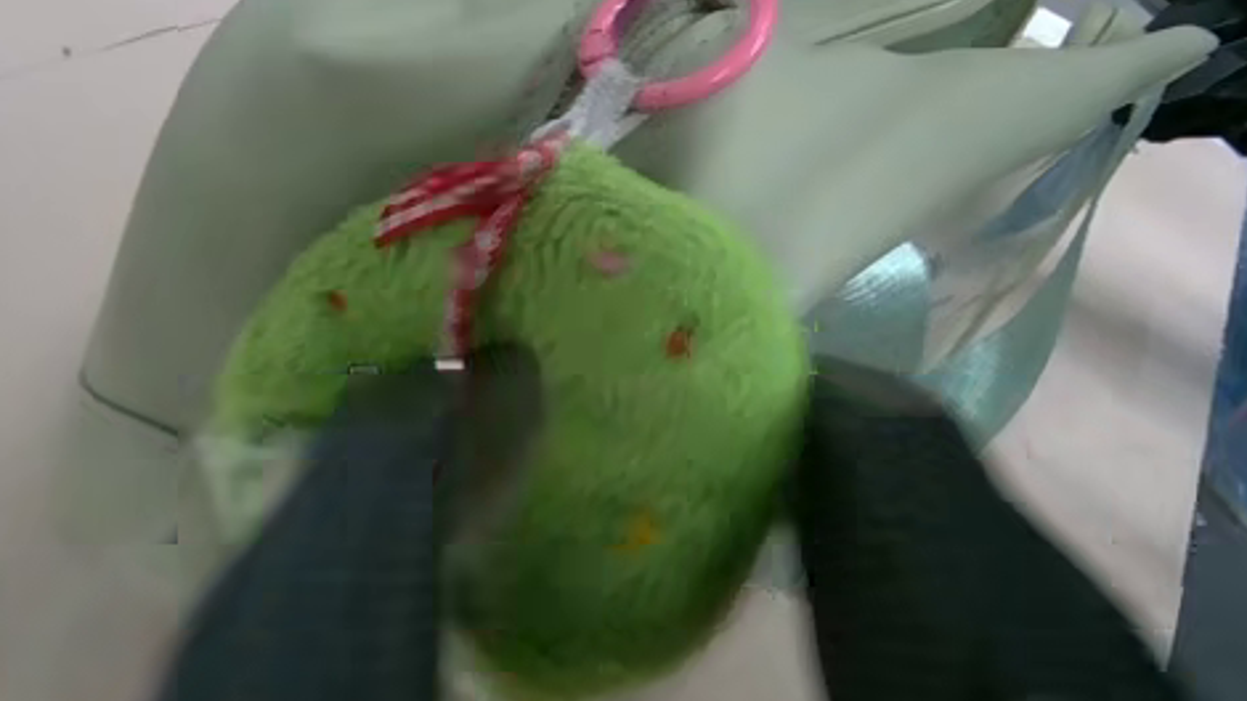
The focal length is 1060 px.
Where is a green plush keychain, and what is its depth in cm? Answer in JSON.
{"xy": [656, 319], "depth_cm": 9.0}
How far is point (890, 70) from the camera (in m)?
0.154
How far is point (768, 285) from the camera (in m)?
0.096
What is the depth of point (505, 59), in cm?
12.1
